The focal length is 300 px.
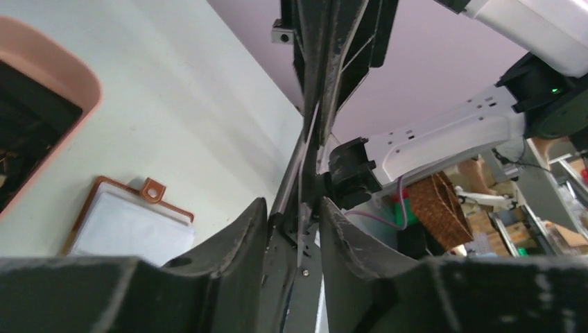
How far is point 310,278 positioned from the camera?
1.459 ft

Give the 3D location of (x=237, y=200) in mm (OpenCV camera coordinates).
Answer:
(-79, 44, 408)

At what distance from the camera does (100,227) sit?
0.24 meters

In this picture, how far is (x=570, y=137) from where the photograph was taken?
357 millimetres

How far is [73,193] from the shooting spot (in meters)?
0.26

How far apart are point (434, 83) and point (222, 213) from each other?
1.835ft

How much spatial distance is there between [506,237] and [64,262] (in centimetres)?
451.1

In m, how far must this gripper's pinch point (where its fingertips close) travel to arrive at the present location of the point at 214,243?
0.07

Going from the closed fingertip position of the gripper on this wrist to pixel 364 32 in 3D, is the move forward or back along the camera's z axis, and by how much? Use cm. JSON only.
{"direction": "forward", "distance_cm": 2.6}

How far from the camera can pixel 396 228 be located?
823mm

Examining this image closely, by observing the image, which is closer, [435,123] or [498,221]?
[435,123]

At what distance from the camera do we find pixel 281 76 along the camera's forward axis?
28.53 inches

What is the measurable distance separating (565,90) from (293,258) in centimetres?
38.9

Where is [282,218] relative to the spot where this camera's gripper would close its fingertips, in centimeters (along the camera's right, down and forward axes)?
(-1.8, 6.0, 31.1)

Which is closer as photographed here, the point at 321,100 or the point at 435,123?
the point at 321,100

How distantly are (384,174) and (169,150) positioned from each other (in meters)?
0.29

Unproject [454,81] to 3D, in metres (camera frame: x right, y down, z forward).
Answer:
(0.354, -0.192, 0.659)

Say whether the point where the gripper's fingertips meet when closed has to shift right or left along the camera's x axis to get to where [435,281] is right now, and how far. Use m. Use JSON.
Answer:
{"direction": "right", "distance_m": 0.017}

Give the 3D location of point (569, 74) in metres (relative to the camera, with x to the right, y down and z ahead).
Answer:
(0.290, -0.098, 0.313)

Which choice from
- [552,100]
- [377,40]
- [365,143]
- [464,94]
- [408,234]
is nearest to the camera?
[377,40]

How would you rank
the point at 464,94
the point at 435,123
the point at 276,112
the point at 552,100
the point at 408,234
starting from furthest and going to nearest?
the point at 408,234, the point at 464,94, the point at 276,112, the point at 435,123, the point at 552,100

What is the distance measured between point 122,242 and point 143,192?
2.01 inches

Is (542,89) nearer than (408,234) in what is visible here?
Yes

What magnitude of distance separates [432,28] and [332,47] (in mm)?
582

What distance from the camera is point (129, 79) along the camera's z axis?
0.36 m

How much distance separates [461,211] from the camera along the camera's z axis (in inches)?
33.03

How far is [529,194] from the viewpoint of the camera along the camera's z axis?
3.018ft
